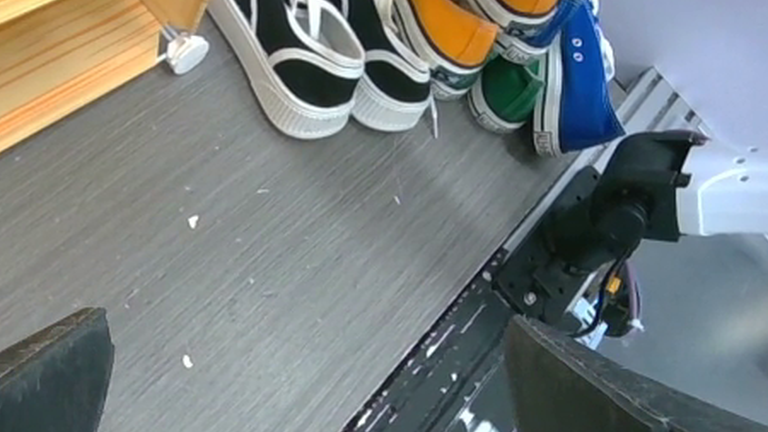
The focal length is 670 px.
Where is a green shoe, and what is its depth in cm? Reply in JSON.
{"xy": [504, 98], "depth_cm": 63.4}
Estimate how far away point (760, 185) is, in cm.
47.1
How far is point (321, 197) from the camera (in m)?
0.56
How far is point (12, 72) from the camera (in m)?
0.47
